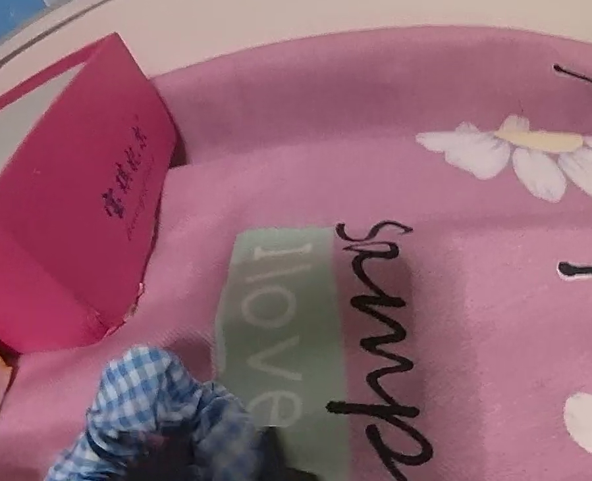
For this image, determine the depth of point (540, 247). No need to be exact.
It's 6 inches away.
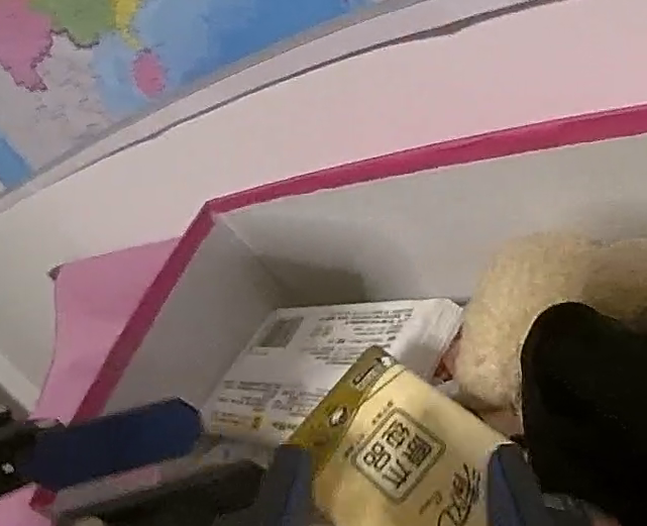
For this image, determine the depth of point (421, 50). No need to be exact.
It's 10 inches away.
